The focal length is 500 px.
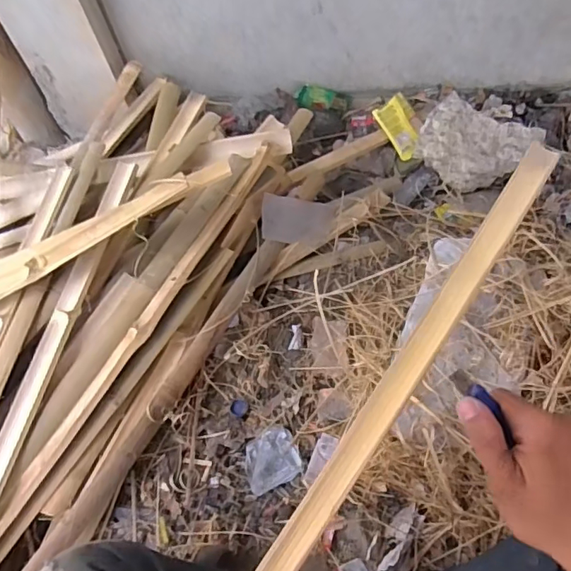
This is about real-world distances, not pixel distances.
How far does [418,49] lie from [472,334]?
0.65 metres

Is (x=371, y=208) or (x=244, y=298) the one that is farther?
(x=371, y=208)

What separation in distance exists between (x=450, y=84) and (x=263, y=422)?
2.688ft

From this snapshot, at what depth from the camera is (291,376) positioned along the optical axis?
0.85 m

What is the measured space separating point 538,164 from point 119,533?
73.8 centimetres

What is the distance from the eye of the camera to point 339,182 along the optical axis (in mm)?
1106

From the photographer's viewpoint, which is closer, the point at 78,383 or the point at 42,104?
the point at 78,383

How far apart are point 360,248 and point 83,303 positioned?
0.49 metres

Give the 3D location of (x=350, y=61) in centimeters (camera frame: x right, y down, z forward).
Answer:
(14.7, -45.4, 112.2)

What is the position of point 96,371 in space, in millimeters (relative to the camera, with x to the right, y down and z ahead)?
(-280, 137, 791)

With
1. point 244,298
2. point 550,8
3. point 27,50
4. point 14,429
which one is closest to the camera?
point 14,429

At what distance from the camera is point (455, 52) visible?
1076 mm

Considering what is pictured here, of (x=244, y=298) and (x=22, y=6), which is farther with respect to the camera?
(x=22, y=6)

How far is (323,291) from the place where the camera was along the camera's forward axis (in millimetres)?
945

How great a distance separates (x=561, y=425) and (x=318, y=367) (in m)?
0.55

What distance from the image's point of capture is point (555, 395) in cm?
65.9

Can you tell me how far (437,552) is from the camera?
66.3 cm

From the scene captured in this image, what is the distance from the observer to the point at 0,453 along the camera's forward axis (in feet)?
2.42

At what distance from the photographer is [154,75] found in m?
1.20

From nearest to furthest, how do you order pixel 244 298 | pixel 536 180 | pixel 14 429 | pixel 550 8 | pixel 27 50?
pixel 536 180 < pixel 14 429 < pixel 244 298 < pixel 550 8 < pixel 27 50

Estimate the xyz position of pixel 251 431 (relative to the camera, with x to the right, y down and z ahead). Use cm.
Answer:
(-5.1, 24.1, 80.4)

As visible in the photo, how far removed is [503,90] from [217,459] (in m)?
0.96

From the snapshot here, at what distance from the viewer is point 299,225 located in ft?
3.16
